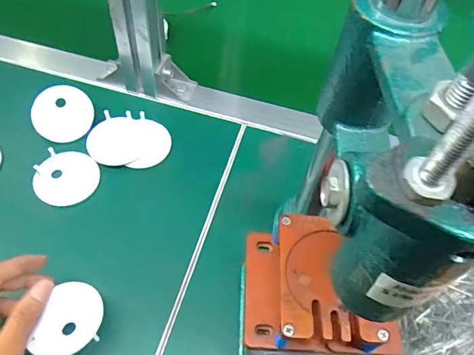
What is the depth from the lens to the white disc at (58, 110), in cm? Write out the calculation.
Edges: (30, 114), (94, 114)
Real span across the view: about 7.0 cm
Apparent span = 94 - 30 = 64 px
Focal length: about 430 px
Distance = focal length * real span / apparent span = 430 * 7.0 / 64 = 47.0 cm
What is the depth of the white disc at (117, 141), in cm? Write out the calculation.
Edges: (86, 138), (142, 138)
Real span across the view: about 5.9 cm
Apparent span = 142 - 86 = 56 px
Distance = focal length * real span / apparent span = 430 * 5.9 / 56 = 45.3 cm
